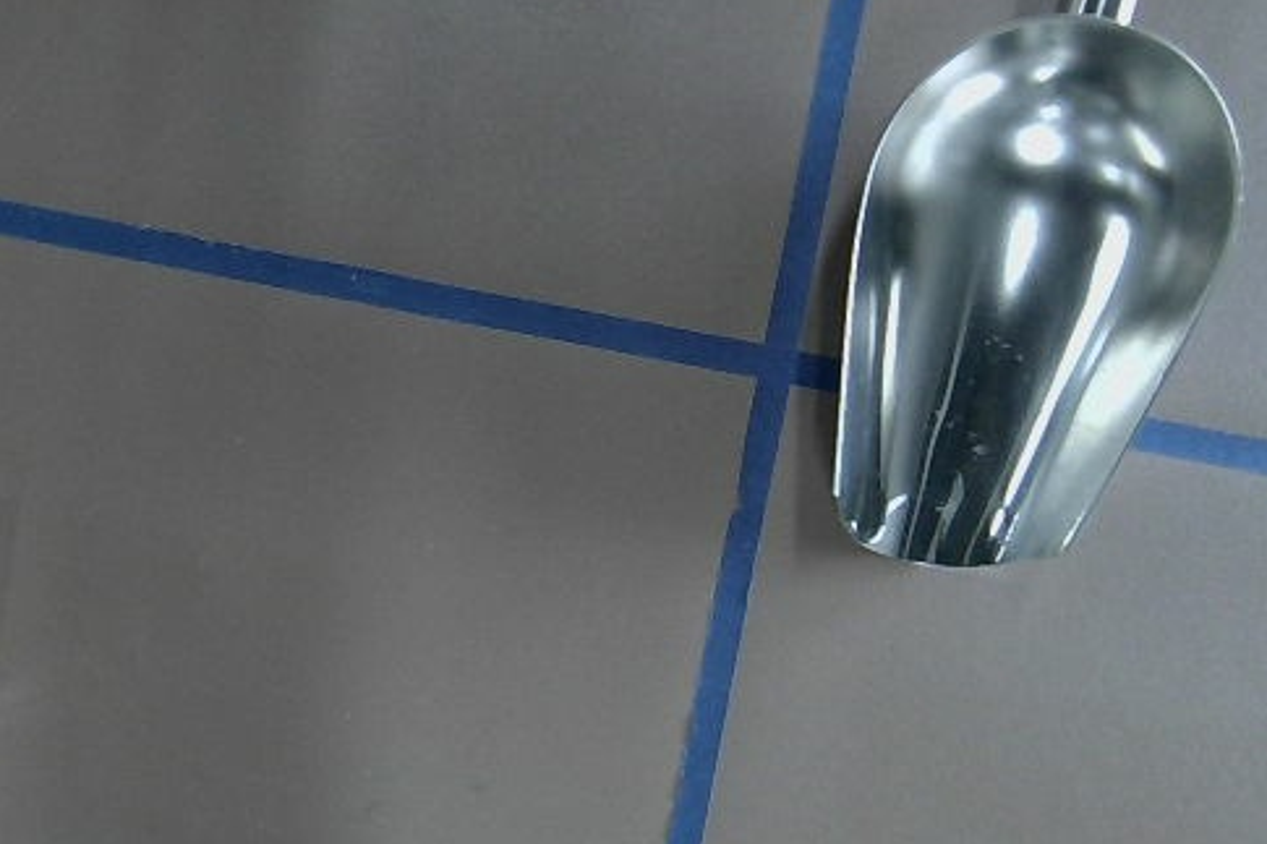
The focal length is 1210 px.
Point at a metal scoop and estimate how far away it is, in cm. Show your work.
Location: (1017, 309)
Opposite edges: (878, 551), (1137, 33)
Size in the image = sqrt((1137 - 878)^2 + (551 - 33)^2) = 579 px
True size: about 14.9 cm
Distance from the camera = focal length * true size / size in the image = 1210 * 14.9 / 579 = 31.1 cm
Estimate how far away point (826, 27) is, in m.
0.352
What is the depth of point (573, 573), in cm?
35.6
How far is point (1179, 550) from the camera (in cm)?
35.7
